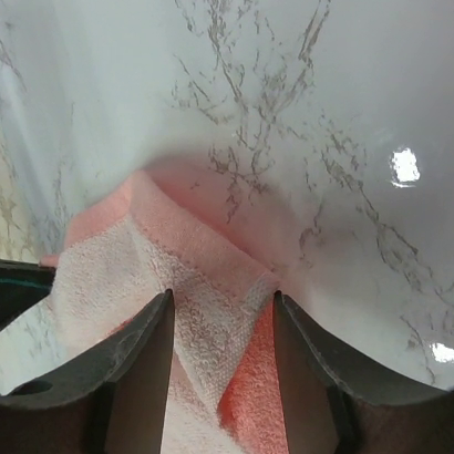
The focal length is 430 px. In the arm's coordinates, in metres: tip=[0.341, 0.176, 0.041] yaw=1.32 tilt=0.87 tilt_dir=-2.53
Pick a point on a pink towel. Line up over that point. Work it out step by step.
Pink towel: pixel (135, 246)
Where the gripper would land: (251, 288)
Error right in the picture ≈ -0.063 m
Error up in the picture ≈ 0.001 m
Picture right, in the arm's axes = (cos(yaw), sin(yaw)) = (cos(1.32), sin(1.32)) = (0.248, 0.969)
Picture up, in the arm's axes = (-sin(yaw), cos(yaw)) = (-0.969, 0.248)
Move = error right × picture right + error up × picture up = -0.063 × (0.248, 0.969) + 0.001 × (-0.969, 0.248) = (-0.017, -0.061) m
Target = tip + move = (0.341, 0.176) + (-0.017, -0.061) = (0.324, 0.115) m
Length of the move = √((-0.017)² + (-0.061)²) = 0.063 m
Lined up before the move (within 0.02 m)? 0.063 ≥ 0.02, so no
